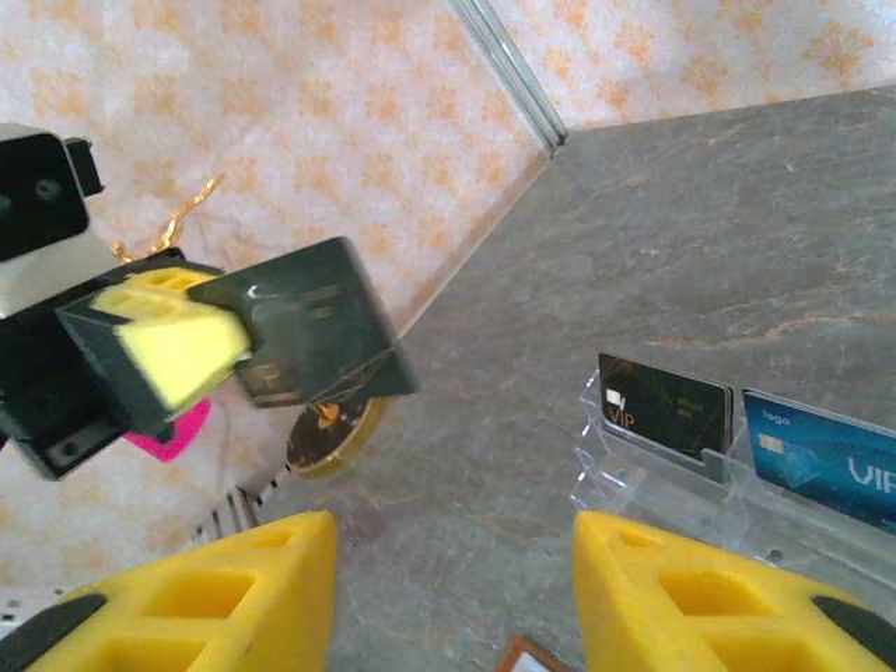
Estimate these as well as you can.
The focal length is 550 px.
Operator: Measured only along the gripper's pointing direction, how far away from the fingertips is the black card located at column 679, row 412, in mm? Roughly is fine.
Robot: Roughly 175 mm.
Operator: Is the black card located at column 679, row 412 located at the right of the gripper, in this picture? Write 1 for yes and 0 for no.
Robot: 1
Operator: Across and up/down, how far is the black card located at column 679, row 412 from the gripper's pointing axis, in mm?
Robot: 121 mm right / 94 mm down.
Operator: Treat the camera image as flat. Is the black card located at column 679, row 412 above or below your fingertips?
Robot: Above.
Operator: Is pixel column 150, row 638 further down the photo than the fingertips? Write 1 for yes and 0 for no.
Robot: 1.
